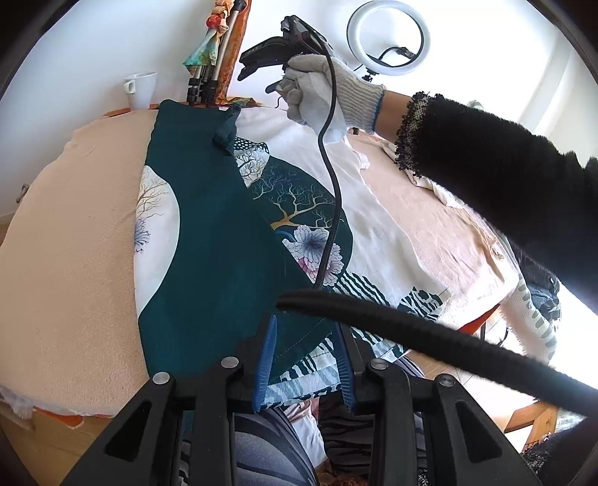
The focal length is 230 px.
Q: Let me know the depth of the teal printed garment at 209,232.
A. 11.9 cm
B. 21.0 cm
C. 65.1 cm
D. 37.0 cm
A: B.
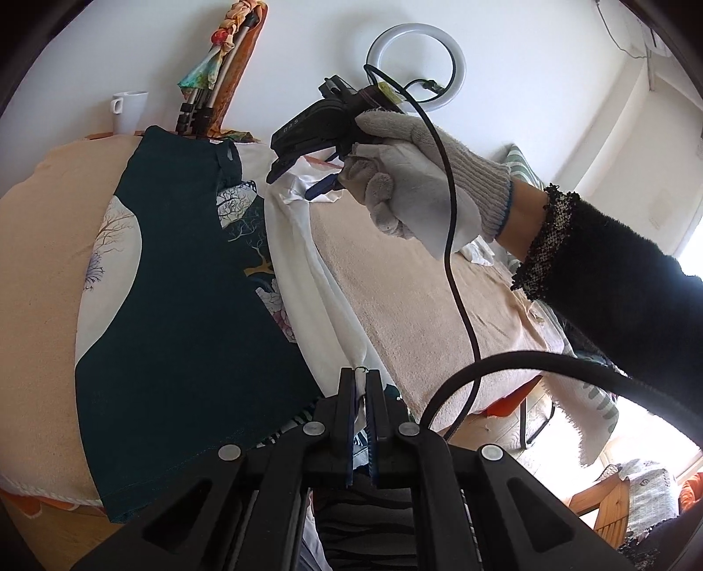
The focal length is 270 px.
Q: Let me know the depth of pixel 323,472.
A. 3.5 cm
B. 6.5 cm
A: B.
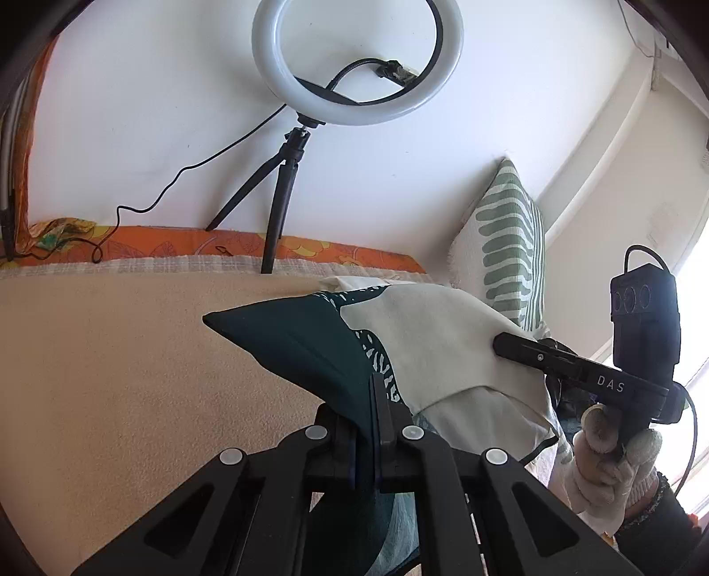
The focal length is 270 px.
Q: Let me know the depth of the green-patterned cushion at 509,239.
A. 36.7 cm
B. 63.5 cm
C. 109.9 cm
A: B.
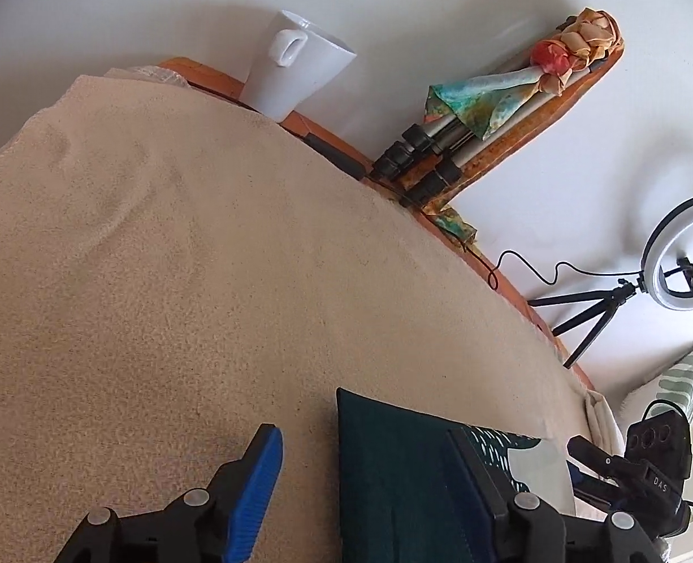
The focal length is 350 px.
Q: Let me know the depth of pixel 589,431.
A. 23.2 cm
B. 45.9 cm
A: B.
